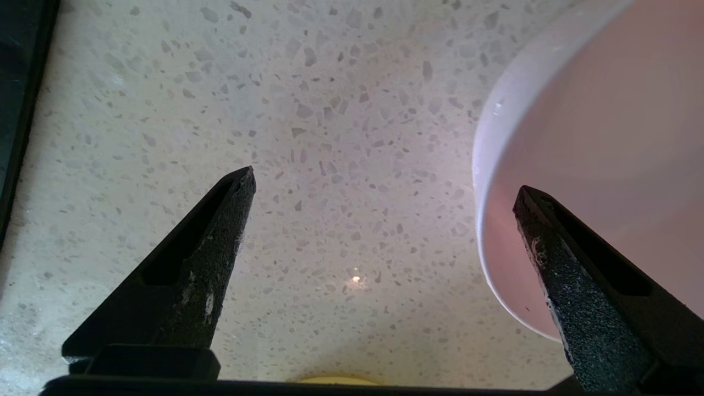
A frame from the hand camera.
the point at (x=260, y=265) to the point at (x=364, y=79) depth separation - 3.8 cm.
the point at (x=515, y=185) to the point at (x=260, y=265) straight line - 11.4 cm.
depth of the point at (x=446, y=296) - 17.6 cm.
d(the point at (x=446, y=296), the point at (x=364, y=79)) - 11.2 cm.
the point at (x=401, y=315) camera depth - 18.1 cm.
